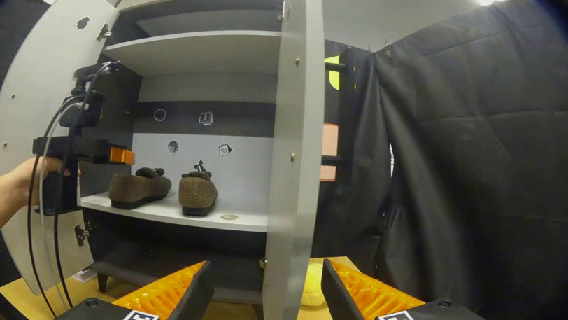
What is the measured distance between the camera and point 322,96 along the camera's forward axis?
0.506ft

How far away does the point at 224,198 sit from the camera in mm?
654

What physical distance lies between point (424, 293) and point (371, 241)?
455 millimetres

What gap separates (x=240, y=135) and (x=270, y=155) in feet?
0.379

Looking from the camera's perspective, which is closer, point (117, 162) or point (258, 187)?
point (117, 162)

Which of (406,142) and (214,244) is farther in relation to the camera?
(406,142)

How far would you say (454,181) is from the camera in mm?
674

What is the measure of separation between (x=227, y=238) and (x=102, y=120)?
55.2 centimetres

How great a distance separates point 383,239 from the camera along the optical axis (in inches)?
39.57

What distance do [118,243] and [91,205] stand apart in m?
0.224

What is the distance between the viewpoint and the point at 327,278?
12.5 centimetres

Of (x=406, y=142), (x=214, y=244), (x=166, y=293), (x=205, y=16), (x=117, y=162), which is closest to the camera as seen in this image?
(x=166, y=293)

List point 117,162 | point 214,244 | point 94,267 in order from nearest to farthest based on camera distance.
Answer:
point 117,162 → point 94,267 → point 214,244

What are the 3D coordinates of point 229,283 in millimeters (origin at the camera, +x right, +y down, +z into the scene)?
(-124, 326, 435)

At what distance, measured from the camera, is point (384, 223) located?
1.037m

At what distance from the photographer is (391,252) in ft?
3.006

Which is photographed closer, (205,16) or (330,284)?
(330,284)

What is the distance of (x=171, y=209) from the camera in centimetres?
46.1

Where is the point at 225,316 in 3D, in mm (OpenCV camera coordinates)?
(-143, 452, 426)

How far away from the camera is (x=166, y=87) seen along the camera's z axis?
0.640 m

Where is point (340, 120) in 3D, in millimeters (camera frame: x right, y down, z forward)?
(301, -242, 1151)

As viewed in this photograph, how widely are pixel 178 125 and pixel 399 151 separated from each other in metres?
0.966

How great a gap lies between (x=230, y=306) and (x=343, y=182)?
847 mm
